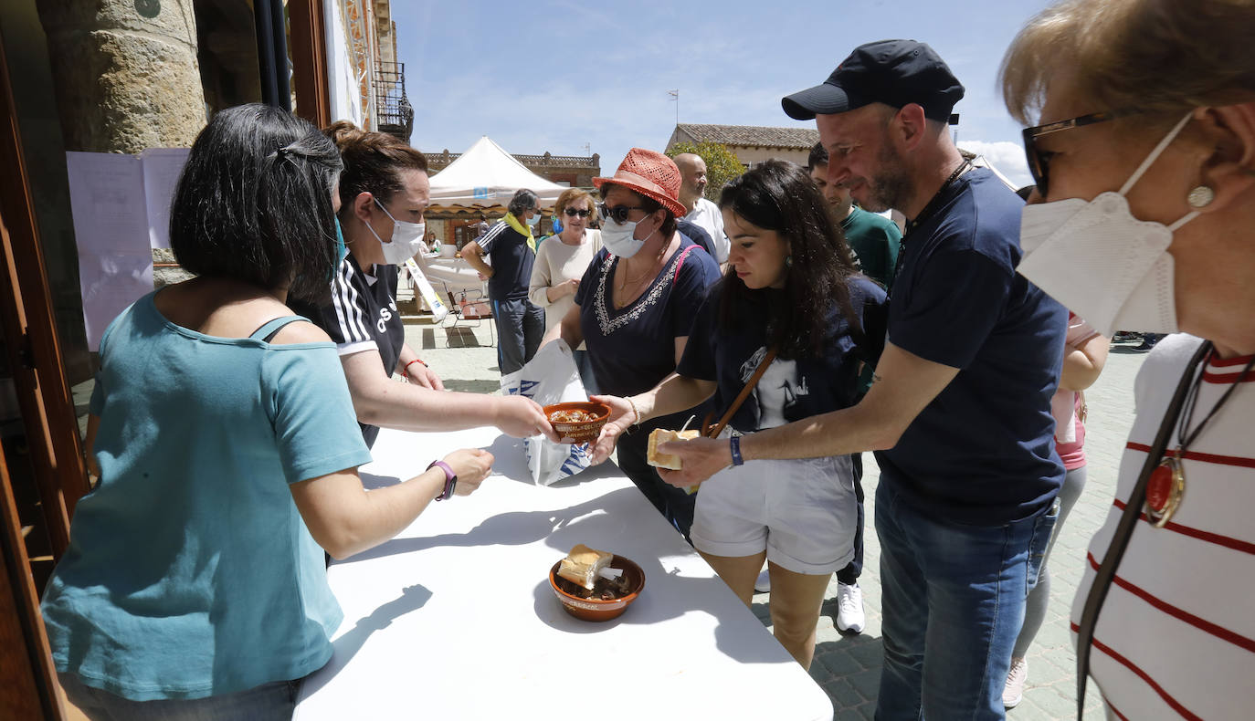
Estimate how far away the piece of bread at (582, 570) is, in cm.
147.6
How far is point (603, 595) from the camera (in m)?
1.399
